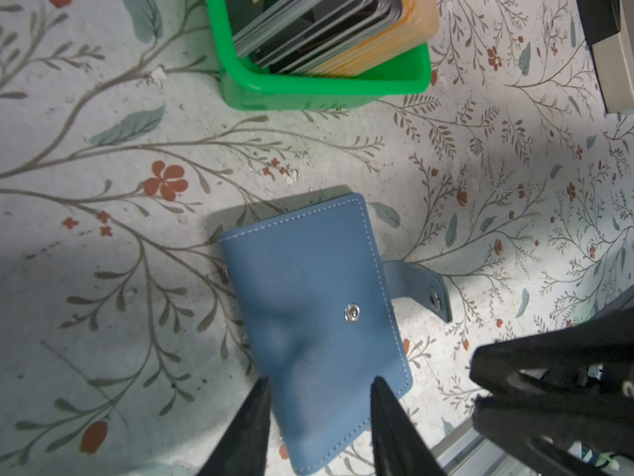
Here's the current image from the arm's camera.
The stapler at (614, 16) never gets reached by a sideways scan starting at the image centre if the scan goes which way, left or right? left
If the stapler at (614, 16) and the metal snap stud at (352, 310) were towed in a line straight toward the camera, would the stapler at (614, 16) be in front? no
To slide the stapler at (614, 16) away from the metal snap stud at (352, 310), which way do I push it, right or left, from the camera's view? right
